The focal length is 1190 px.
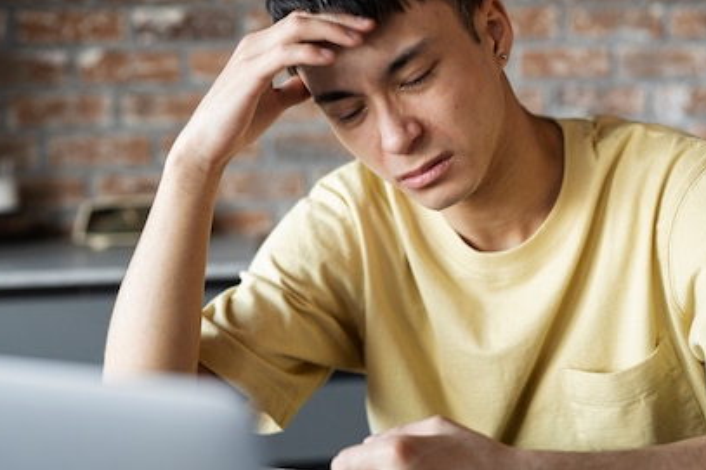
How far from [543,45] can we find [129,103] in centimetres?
96

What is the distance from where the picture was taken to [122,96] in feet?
8.94

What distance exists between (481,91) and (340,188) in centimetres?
22

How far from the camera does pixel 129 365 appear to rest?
47.6 inches

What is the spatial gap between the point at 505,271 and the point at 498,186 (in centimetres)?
10

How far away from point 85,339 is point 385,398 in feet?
3.45

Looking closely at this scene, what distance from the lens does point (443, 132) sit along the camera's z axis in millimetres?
1205

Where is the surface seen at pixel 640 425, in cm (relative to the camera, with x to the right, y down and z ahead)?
(30, 20, 123)

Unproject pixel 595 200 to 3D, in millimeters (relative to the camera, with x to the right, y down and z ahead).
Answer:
(264, -38, 1283)

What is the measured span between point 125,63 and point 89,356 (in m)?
0.78

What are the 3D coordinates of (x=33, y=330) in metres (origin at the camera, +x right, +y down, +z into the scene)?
(-0.59, 0.18, 2.22)

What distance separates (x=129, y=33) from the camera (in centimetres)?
271

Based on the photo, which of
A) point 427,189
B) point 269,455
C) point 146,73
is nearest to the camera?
point 427,189

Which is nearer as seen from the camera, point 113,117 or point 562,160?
point 562,160

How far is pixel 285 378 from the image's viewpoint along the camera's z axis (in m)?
1.31

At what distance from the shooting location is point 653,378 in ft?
4.04

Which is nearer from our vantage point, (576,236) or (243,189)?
(576,236)

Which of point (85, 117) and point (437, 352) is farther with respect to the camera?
point (85, 117)

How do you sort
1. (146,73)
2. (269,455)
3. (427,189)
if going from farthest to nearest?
(146,73) > (269,455) > (427,189)

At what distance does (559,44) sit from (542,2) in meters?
0.10

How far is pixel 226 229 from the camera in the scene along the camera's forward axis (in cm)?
277

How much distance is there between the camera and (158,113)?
107 inches

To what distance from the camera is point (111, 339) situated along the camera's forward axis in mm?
1237
